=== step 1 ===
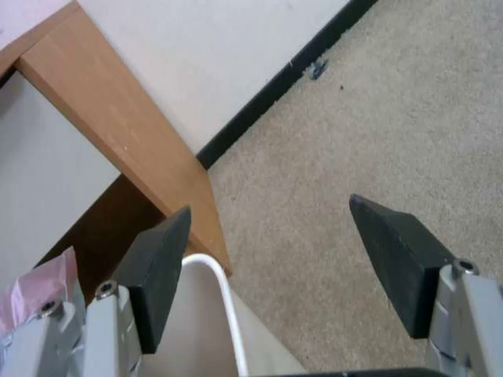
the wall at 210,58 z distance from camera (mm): 675
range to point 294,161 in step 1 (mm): 629
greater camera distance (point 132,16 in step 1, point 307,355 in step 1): point 132,16 in step 1
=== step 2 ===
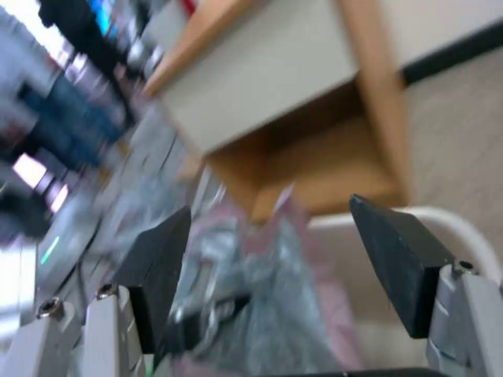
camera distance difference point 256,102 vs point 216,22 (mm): 93
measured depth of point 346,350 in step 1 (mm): 378
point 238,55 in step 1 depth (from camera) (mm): 696
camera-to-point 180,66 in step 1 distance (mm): 660
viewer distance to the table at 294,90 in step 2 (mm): 447
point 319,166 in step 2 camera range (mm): 644
